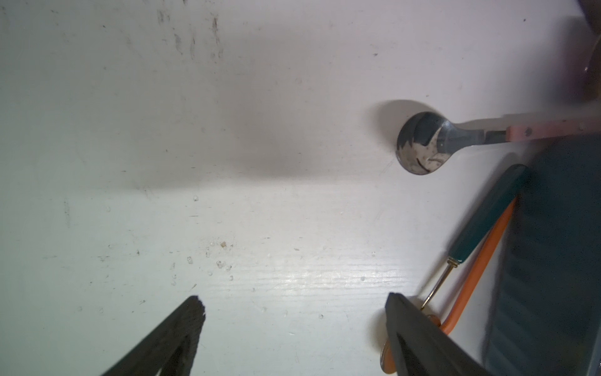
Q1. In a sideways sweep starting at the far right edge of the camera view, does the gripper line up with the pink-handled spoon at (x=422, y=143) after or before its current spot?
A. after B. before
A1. B

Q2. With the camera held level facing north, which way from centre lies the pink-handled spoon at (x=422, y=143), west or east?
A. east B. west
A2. A

